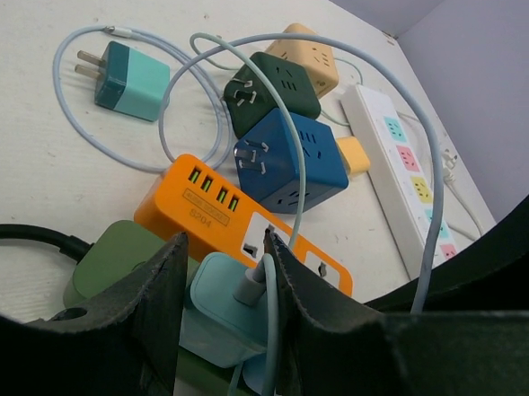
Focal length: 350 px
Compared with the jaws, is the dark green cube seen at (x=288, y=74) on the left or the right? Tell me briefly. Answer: Right!
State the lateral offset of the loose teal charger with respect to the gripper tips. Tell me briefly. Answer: Around 6.6 cm to the left.
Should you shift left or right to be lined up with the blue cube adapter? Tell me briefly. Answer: Should be right.
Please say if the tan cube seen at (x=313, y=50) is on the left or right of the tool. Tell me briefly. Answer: The tan cube seen at (x=313, y=50)? right.
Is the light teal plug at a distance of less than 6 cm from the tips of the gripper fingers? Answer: Yes.
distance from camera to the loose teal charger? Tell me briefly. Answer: Its depth is about 22.4 cm.
